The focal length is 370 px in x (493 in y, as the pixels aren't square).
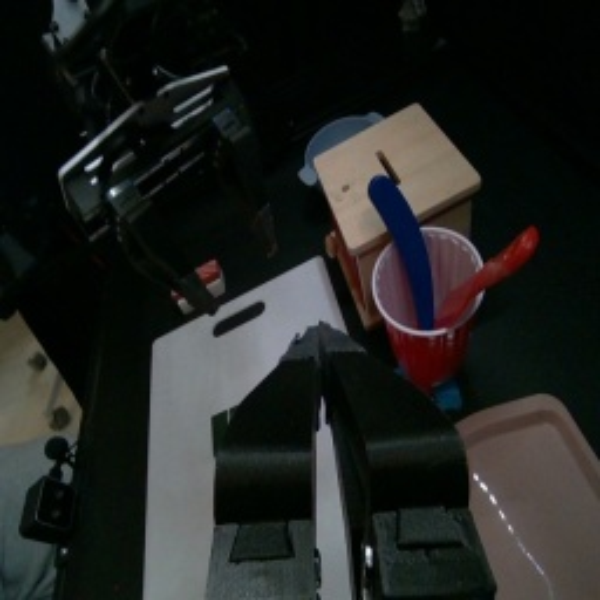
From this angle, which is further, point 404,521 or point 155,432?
point 155,432

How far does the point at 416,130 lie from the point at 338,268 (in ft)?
0.58

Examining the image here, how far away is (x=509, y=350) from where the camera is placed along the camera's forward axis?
0.40 meters

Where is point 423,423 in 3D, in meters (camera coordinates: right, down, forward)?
(0.026, 0.021, 0.080)

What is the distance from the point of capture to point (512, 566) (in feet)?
1.00

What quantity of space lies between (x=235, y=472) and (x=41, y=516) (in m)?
0.49

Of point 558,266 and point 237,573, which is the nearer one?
point 237,573

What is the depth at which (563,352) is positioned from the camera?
1.254 ft

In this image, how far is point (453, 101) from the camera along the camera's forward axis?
0.67 metres

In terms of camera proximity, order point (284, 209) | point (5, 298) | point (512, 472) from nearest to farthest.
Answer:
1. point (512, 472)
2. point (284, 209)
3. point (5, 298)

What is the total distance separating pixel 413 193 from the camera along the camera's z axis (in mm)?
407

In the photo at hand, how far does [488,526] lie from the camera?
1.062 ft

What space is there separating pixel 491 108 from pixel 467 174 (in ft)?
1.01

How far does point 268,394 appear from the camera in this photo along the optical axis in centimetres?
9.2

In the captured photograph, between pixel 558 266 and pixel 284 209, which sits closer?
pixel 558 266

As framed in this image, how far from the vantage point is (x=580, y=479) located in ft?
1.05

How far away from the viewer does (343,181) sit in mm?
457

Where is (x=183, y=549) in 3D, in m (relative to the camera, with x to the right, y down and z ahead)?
(-0.128, 0.205, 0.396)

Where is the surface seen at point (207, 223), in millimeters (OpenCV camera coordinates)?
(-183, -106, 709)

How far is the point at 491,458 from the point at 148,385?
44.8 cm

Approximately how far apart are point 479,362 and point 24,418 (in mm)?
2180

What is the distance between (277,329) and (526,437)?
30.9 centimetres

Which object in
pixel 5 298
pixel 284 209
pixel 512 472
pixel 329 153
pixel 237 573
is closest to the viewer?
pixel 237 573
